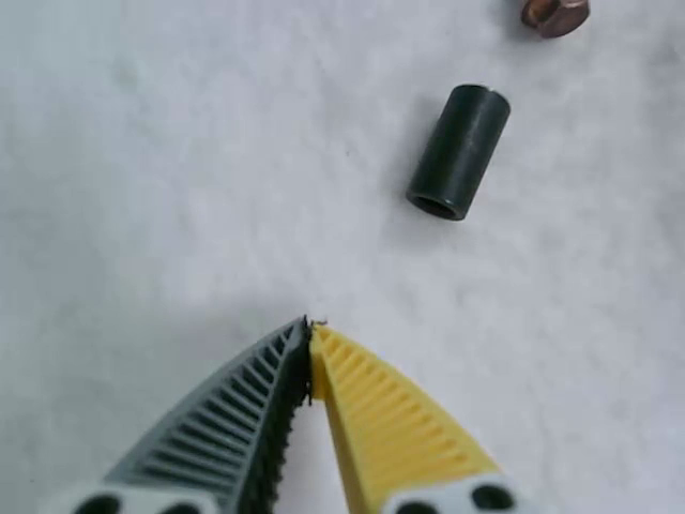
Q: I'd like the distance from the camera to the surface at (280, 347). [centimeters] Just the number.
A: 11.6
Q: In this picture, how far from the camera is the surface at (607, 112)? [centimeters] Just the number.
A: 14.0
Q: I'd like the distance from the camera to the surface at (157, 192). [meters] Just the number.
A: 0.149
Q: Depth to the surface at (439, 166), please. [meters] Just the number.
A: 0.130
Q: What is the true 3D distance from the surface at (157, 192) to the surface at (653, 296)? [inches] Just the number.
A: 5.7
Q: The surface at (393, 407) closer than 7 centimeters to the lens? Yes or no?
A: no
